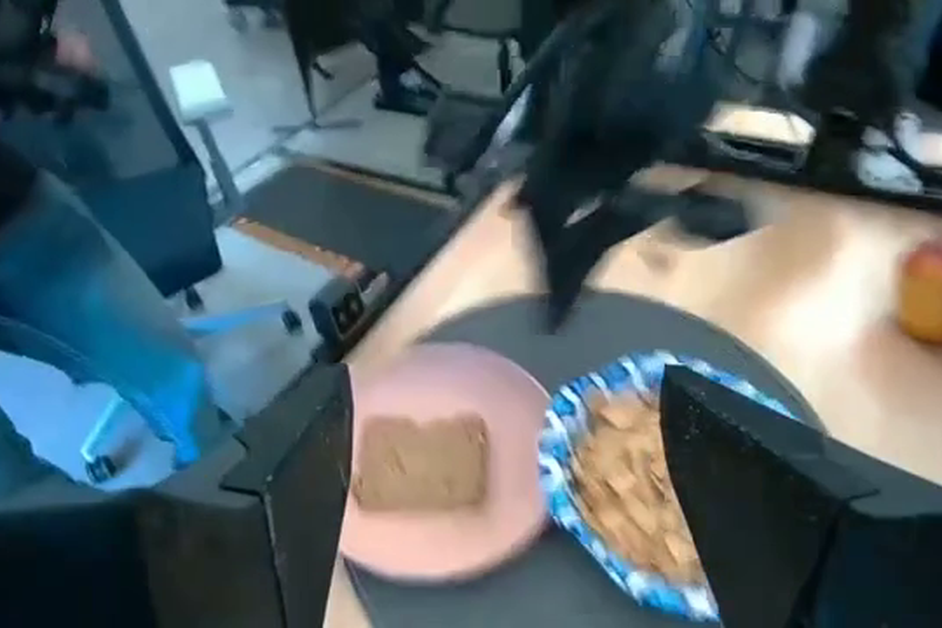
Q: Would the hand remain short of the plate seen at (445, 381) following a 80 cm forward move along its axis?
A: No.
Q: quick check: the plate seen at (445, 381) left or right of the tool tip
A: Left.
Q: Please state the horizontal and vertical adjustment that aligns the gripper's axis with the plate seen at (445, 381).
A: 1.9 cm to the left, 17.3 cm down.
